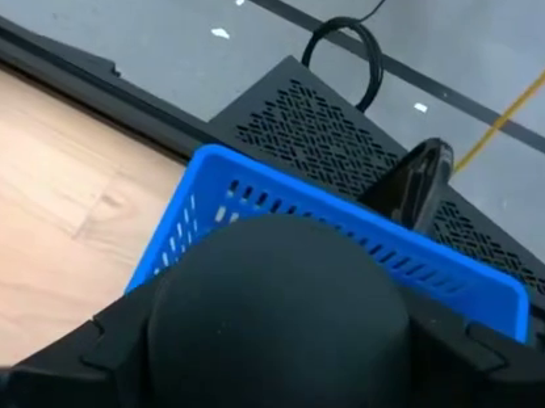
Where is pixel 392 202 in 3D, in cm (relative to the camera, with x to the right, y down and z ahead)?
(7.3, -0.1, 27.4)

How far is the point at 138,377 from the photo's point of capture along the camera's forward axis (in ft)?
0.22

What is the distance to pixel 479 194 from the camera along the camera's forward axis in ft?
4.38

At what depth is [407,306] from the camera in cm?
8.3

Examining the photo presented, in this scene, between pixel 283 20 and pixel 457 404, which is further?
pixel 283 20

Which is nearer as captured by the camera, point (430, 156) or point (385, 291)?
point (385, 291)

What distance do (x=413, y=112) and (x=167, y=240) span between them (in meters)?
1.35

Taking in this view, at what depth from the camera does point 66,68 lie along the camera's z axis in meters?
0.22

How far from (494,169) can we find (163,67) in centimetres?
105.5

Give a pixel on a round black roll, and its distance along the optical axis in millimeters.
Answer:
(281, 308), 72 millimeters

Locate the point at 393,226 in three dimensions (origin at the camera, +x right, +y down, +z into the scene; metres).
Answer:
(0.050, 0.010, 0.188)

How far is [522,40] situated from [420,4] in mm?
405

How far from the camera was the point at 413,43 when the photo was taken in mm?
1519

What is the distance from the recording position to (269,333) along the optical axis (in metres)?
0.07

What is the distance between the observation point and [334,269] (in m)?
0.08

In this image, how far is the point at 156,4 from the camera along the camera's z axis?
1314 mm

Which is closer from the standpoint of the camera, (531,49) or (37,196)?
(37,196)

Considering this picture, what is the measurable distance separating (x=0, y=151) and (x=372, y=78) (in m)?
1.09

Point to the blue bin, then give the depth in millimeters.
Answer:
[357, 219], 186 millimeters
